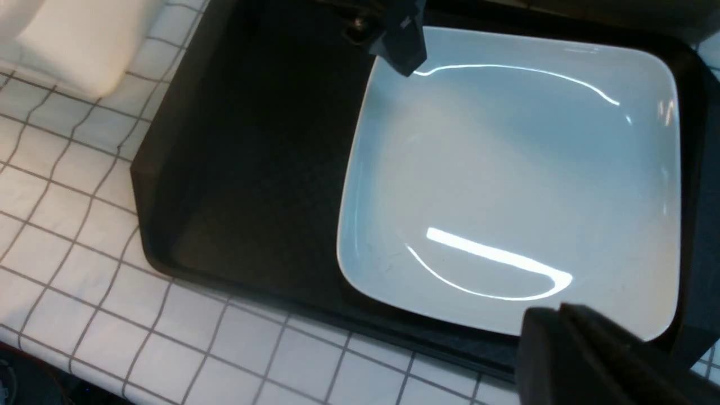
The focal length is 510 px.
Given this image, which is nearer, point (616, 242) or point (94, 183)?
point (616, 242)

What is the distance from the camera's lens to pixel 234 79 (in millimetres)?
441

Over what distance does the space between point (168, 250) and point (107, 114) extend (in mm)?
144

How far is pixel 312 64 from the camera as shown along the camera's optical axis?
1.447 feet

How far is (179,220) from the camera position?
0.406 meters

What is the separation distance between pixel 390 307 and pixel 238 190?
0.504 ft

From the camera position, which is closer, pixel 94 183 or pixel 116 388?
pixel 116 388

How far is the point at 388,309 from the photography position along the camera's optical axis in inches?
14.57

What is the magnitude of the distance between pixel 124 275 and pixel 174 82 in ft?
0.521

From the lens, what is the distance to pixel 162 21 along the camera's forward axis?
472mm

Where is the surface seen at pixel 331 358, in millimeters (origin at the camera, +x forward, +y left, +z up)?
(367, 28, -105)

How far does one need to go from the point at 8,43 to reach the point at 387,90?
263 millimetres

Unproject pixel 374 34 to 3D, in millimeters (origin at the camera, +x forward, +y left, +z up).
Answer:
(316, -3, 110)

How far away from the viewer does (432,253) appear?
380mm

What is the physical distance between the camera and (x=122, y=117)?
44.4 cm

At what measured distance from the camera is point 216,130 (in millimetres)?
427

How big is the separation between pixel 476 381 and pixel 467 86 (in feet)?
0.759

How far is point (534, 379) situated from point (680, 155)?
37.2 centimetres

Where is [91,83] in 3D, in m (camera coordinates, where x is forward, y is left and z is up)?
(0.432, 0.235, 0.109)

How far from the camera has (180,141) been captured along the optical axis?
40.5 centimetres
